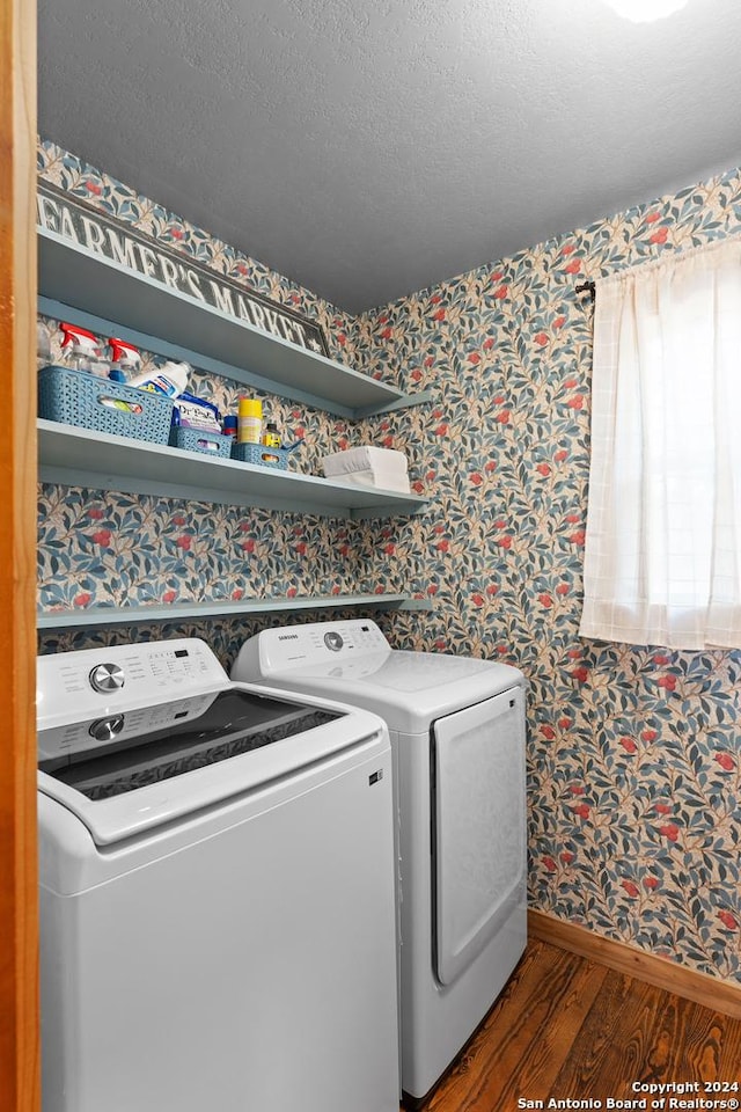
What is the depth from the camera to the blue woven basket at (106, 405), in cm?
145.3
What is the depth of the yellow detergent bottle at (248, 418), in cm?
194.3
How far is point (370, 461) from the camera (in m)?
2.379
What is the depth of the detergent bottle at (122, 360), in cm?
164.6
